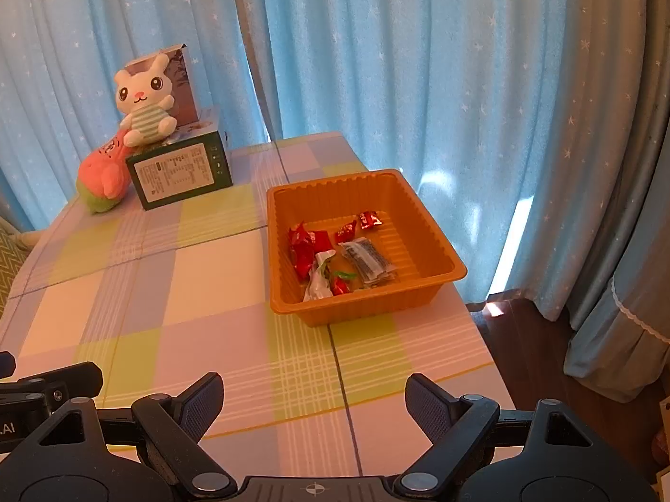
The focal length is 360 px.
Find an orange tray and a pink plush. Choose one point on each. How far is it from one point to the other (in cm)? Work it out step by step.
Orange tray: pixel (409, 236), depth ≈ 49.1 cm
Pink plush: pixel (105, 178), depth ≈ 66.7 cm
Gap across the image ≈ 62.3 cm
Depth gap = 66.7 - 49.1 = 17.6 cm
Distance = sqrt(gap across the image^2 + depth gap^2) = sqrt(62.3^2 + 17.6^2) = 64.7 cm
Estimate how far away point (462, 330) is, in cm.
39.1
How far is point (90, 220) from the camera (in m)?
0.715
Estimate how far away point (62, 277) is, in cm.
57.4
